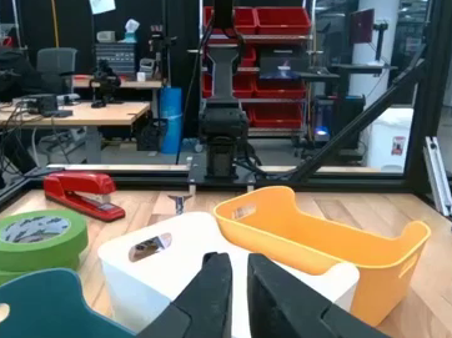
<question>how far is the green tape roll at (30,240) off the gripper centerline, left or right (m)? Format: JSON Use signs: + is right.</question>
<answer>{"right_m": -0.207}</answer>
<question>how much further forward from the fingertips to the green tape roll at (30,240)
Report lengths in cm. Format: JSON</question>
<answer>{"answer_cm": 31.6}</answer>
